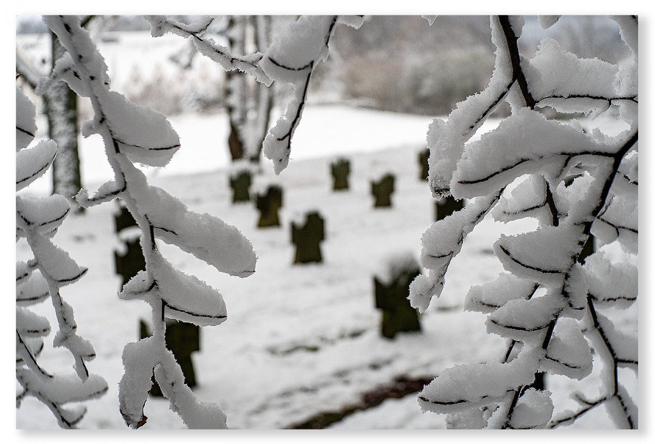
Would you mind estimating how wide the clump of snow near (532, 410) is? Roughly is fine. Roughly 4 cm
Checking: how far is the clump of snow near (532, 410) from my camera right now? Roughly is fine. Roughly 91 cm
